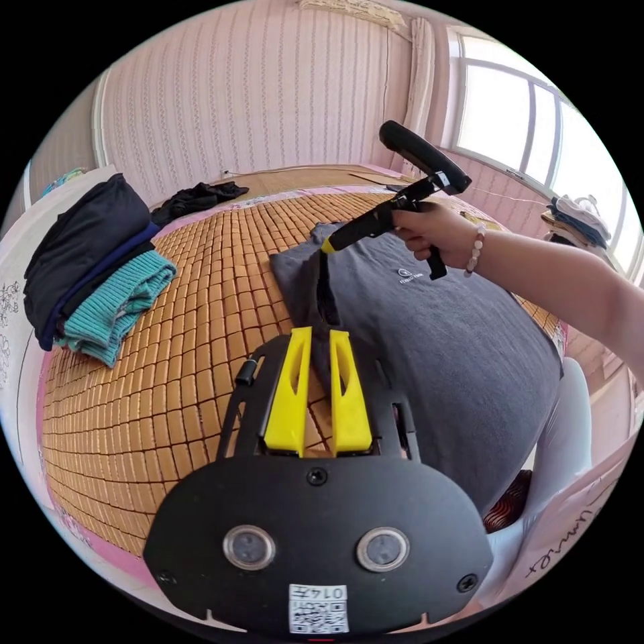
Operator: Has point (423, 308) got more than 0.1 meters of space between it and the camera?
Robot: Yes.
